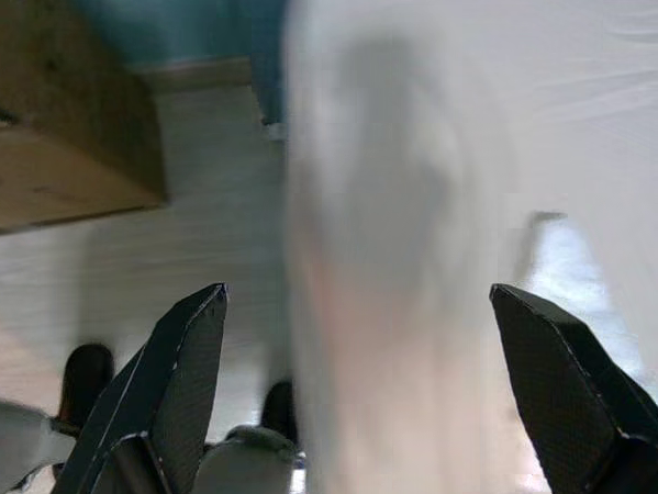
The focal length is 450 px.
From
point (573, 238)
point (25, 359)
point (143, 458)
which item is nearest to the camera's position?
point (143, 458)

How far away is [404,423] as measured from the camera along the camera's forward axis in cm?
25.4

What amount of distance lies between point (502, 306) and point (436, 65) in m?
0.27

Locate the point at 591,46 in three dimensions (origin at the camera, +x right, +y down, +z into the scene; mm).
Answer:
(196, -150, 332)

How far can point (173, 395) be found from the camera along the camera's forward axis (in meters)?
0.07

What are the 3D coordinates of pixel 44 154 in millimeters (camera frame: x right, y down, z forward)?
(-289, -94, 444)

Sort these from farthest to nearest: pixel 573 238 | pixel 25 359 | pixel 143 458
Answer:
pixel 25 359, pixel 573 238, pixel 143 458

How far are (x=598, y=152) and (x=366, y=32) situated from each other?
18.8 centimetres

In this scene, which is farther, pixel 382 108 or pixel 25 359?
pixel 25 359

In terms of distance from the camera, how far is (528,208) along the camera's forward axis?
0.29m

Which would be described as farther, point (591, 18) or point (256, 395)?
point (256, 395)

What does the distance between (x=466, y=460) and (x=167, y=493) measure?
0.710 ft

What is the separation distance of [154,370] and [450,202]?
0.827 ft

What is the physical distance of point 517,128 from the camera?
0.31m

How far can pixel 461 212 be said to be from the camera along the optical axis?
0.29m

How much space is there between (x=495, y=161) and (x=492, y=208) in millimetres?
34

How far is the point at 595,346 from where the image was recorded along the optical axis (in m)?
0.08

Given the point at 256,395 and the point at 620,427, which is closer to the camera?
the point at 620,427

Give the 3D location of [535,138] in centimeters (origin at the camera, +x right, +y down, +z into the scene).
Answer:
(14.3, -7.5, 31.0)

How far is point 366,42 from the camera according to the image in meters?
0.33

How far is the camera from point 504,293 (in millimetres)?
107

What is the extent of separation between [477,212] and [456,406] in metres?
0.12

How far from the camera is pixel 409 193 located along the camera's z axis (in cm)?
29.7
